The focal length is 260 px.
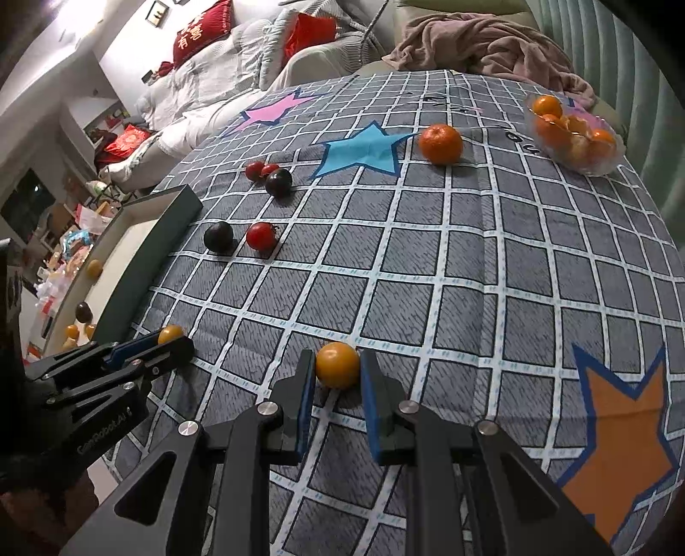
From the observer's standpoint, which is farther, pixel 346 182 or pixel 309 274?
pixel 346 182

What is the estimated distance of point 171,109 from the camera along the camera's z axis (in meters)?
1.555

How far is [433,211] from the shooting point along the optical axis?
0.171 m

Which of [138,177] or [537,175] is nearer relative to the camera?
[537,175]

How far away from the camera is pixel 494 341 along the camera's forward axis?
0.115 metres

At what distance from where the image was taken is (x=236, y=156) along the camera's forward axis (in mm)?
330

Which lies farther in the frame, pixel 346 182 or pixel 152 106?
pixel 152 106

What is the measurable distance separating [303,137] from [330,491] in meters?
0.353

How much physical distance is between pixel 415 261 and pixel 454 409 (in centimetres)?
8.8

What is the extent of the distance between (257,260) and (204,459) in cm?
15.2

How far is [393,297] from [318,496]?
0.373ft

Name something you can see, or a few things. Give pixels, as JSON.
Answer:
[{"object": "clear bowl", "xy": [600, 165]}]

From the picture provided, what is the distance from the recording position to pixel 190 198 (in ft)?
0.828

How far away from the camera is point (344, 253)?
0.172 meters

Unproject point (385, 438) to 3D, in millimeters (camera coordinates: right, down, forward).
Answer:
(15, 44, 70)

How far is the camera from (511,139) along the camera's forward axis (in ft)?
0.650

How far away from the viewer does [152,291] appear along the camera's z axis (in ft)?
0.701

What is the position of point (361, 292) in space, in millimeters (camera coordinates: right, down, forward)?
(15, 0, 152)
